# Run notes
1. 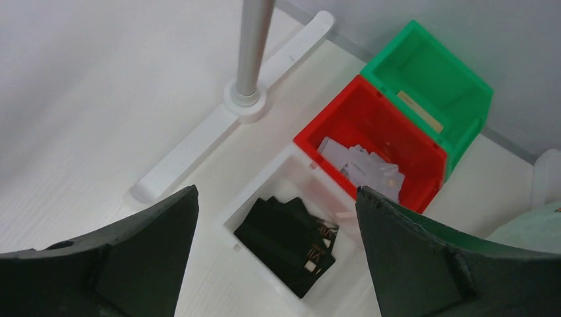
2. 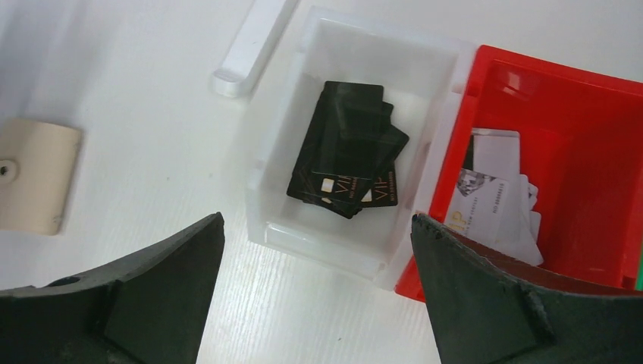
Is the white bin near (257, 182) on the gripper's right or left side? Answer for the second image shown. Confirmed: left.
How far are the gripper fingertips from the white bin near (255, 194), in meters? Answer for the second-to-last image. Close to 0.203 metres.
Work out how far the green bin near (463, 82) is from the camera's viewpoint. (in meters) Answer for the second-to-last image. Depth: 0.389 metres.
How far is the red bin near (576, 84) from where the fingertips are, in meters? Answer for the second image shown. approx 0.198 metres
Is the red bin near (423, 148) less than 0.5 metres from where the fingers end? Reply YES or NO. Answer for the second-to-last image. YES
